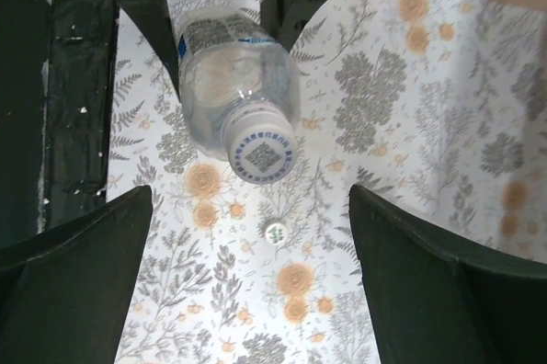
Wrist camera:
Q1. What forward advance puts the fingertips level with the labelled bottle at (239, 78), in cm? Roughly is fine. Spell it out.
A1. six centimetres

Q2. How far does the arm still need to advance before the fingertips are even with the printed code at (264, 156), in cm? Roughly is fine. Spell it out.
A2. one centimetre

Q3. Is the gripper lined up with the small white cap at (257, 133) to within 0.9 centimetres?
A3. no

